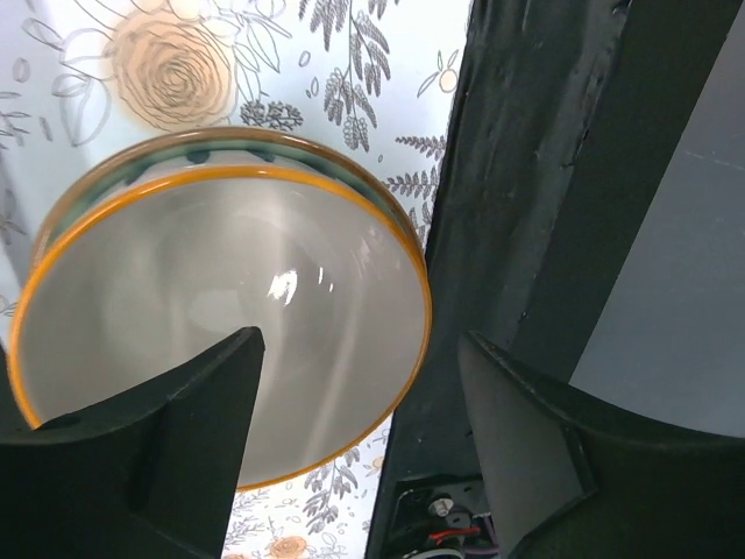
Q: Q: how far are the fingertips from the glossy cream bowl at (x=198, y=255)? Use cm.
A: 6.3 cm
